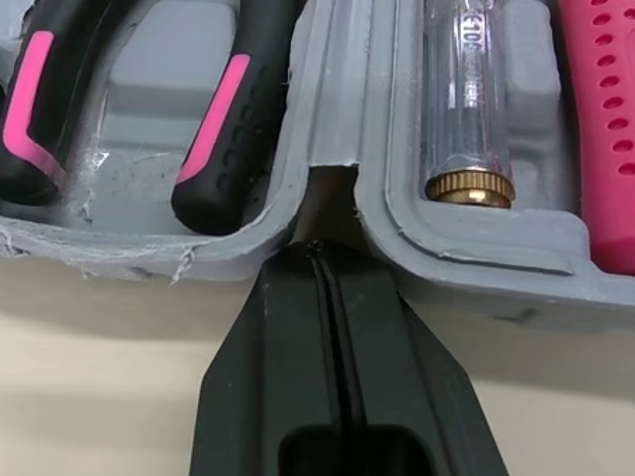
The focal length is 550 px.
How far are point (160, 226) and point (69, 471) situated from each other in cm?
4.6

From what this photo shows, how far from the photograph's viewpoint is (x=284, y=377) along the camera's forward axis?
0.062m

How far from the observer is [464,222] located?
85 mm

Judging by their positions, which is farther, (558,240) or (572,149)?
(572,149)

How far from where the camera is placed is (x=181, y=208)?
0.306 feet

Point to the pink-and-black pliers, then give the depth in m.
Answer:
[254, 42], 0.104 m

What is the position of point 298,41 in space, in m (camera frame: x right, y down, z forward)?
(-0.004, -0.039, 0.107)

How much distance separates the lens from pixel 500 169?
93 millimetres

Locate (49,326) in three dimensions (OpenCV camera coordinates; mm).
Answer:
(-53, 18, 106)

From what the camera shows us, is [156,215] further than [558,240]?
Yes

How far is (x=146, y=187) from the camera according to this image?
109mm

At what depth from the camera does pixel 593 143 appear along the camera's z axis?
98 millimetres

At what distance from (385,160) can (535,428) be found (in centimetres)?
5.1

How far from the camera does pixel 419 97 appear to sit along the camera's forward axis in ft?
0.319

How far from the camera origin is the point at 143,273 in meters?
0.096

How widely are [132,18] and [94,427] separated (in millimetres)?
90

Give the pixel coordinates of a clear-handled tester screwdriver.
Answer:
(467, 58)
